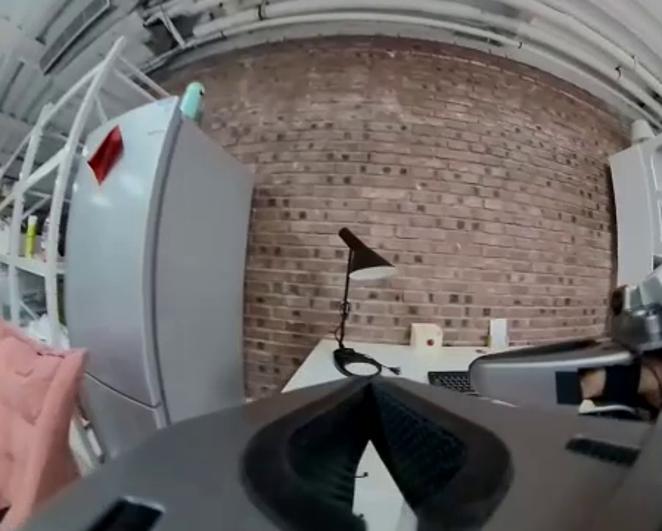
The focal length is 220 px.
The desk at x=333, y=363 and the surface at x=406, y=145: which is further from the camera?
=> The surface at x=406, y=145.
